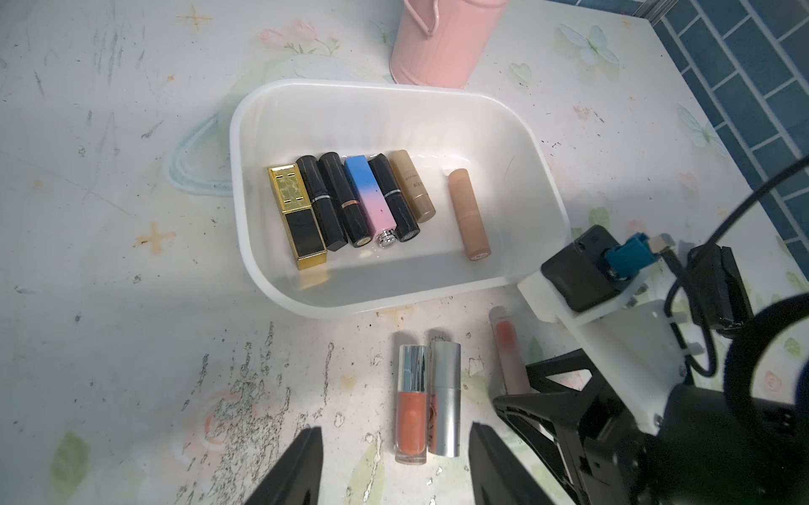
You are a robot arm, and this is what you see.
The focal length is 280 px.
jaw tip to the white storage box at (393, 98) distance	9.2 in
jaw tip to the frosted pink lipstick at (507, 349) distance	7.0 in
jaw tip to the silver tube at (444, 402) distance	5.0 in
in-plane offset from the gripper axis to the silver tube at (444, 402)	1.4 in to the right, then 3.5 in down
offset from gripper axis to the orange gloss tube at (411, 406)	0.5 in to the right, then 3.4 in down
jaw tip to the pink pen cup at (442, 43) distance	11.9 in
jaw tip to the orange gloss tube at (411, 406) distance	4.7 in
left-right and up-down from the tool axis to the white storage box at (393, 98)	0.1 in to the left, then 4.0 in up
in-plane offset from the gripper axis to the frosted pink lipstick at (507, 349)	3.8 in to the right, then 3.1 in down
